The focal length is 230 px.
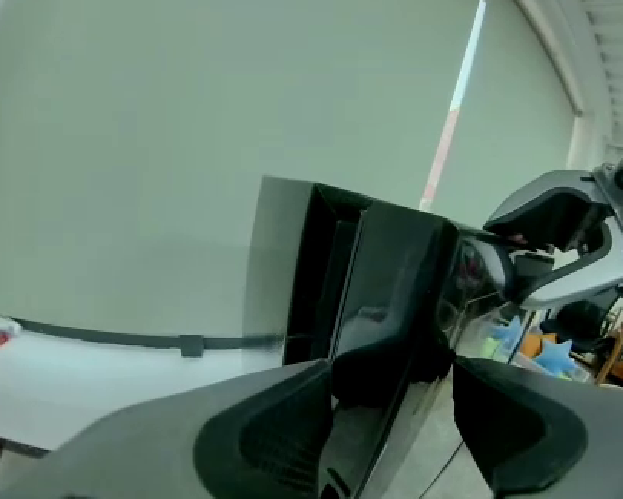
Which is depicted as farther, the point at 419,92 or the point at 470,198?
the point at 470,198

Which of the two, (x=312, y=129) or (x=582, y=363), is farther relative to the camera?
(x=582, y=363)

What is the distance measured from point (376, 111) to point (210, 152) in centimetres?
54.0

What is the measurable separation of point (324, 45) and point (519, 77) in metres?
1.21

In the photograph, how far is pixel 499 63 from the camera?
73.3cm

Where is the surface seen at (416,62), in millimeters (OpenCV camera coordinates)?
(343, -717, 665)

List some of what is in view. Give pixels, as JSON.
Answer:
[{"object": "fridge door", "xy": [384, 300]}]

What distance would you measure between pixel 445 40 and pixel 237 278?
122.5 centimetres

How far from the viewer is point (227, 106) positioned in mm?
596

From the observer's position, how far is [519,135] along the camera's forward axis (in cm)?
93.3

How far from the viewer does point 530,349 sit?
1.18 meters

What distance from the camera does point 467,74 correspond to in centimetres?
72.4

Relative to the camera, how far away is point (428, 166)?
84.0 centimetres

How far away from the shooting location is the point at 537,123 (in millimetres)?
946

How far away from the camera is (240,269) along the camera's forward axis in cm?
77.4

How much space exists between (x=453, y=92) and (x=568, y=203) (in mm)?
969

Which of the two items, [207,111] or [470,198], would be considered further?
[470,198]

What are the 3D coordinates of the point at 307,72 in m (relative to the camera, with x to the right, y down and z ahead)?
(-0.043, -0.522, 0.611)
